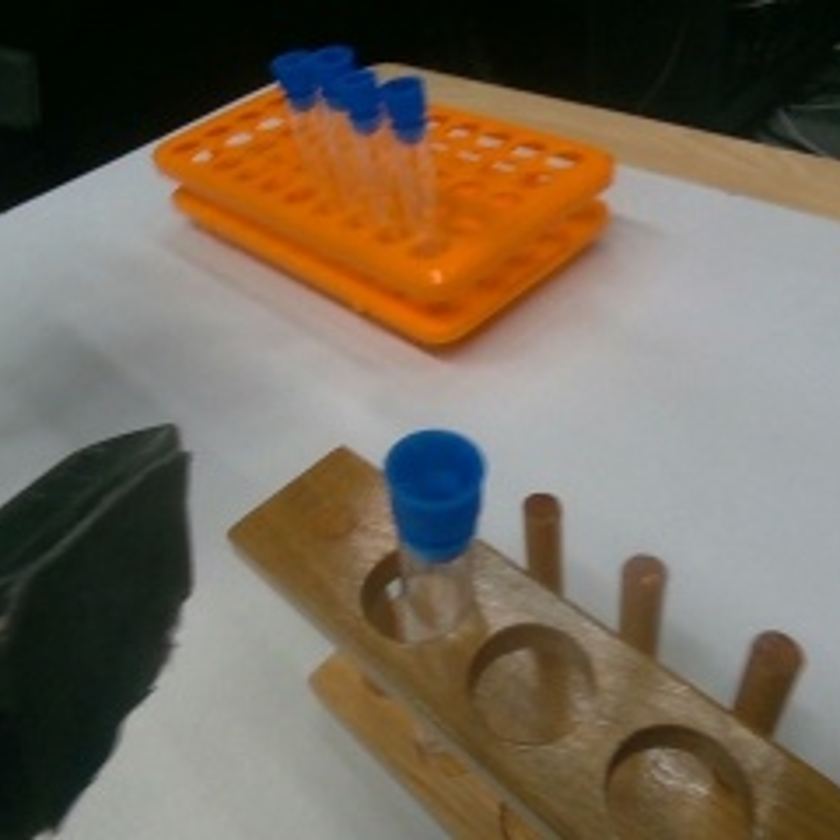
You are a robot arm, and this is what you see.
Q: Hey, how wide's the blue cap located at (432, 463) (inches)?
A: roughly 0.5 in
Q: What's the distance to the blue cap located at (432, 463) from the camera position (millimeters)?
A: roughly 124 mm
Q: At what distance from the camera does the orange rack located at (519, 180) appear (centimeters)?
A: roughly 35.0 cm
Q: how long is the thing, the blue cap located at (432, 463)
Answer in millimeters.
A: roughly 21 mm
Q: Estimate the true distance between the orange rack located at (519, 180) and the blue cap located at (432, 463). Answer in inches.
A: roughly 10.1 in
